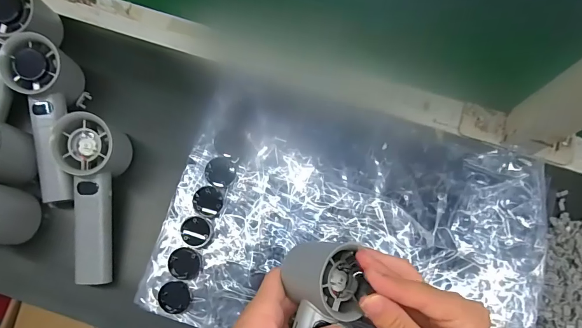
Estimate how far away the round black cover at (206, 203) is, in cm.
35.1
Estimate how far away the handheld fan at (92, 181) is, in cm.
34.9
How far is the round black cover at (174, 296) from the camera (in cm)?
34.3
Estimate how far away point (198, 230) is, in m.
0.342
